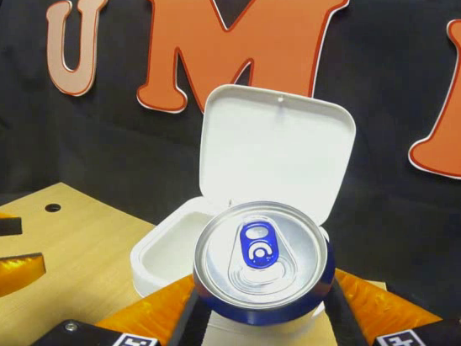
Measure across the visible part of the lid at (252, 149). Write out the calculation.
Real size ≈ 19.0 cm
Edges: (201, 140), (345, 166)
Size in pixels = √((345 - 201)² + (166 - 140)²) = 146 px
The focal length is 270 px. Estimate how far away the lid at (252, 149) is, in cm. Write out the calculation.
Distance from the camera = focal length · real size / size in pixels = 270 · 19.0 / 146 = 35.1 cm
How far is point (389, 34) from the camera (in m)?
0.314
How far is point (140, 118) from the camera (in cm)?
50.7
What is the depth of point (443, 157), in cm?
36.9
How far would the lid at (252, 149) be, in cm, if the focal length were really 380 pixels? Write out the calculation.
Distance from the camera = focal length · real size / size in pixels = 380 · 19.0 / 146 = 49.5 cm
